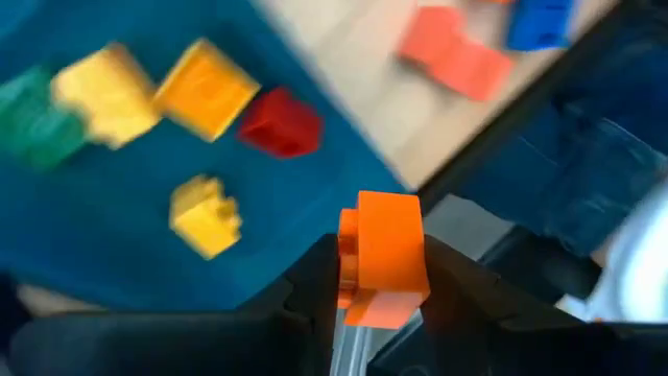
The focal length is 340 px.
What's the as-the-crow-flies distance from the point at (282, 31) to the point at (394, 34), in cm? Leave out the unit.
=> 6.7
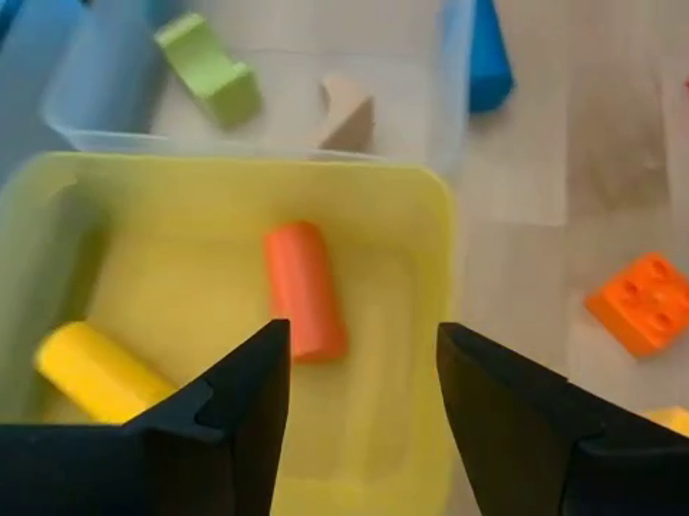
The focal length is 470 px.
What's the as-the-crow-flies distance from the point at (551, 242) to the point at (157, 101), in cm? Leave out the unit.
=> 23.9
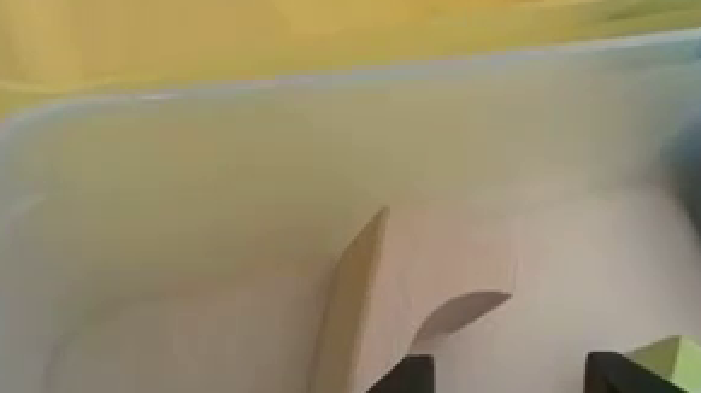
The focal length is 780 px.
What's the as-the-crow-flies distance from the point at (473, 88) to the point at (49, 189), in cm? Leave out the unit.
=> 6.9
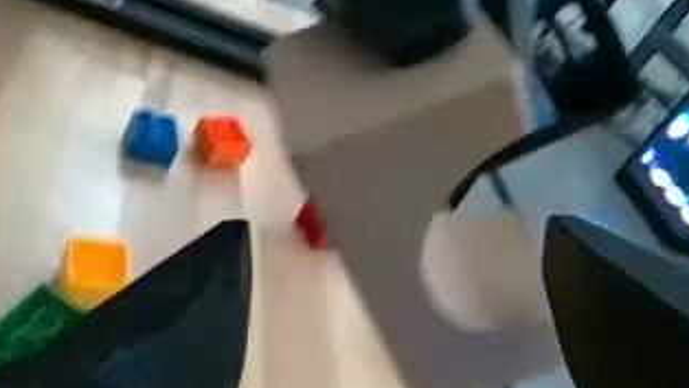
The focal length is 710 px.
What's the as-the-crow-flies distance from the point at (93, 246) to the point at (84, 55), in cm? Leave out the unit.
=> 23.0
